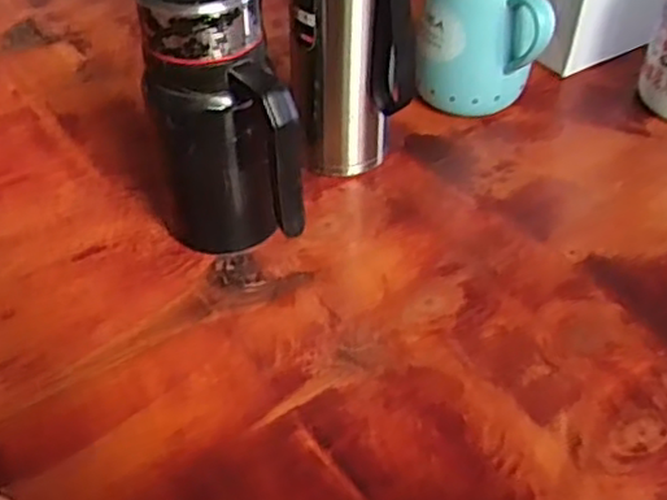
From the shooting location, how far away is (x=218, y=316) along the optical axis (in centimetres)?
44.0

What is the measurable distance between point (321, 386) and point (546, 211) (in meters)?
0.215

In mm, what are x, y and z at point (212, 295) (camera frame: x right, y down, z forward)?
(-71, 27, 452)

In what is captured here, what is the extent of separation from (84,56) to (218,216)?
10.46 inches

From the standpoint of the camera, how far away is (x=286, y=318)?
1.445 feet

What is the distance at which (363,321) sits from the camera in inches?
17.37

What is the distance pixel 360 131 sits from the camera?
52.6cm

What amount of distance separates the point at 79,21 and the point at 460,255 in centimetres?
41.7

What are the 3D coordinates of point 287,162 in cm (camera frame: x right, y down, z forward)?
(-2.4, -4.4, 41.0)

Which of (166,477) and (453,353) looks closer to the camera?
(166,477)

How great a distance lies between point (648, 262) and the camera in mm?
473

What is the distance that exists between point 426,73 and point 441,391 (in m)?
0.259

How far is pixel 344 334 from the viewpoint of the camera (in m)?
0.433

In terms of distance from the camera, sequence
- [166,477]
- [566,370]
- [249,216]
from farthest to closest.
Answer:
[249,216]
[566,370]
[166,477]

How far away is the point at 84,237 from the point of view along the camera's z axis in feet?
1.599

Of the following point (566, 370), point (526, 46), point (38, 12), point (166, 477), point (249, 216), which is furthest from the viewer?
point (38, 12)

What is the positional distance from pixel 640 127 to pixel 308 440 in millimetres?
350

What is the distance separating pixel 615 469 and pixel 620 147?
0.263m

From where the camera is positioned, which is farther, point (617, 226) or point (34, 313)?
point (617, 226)

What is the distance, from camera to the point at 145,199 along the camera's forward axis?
0.517 metres

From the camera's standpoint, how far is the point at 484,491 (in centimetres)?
36.2

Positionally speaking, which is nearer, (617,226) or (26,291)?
(26,291)

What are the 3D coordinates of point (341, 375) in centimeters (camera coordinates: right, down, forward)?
(0.4, 6.7, 41.0)
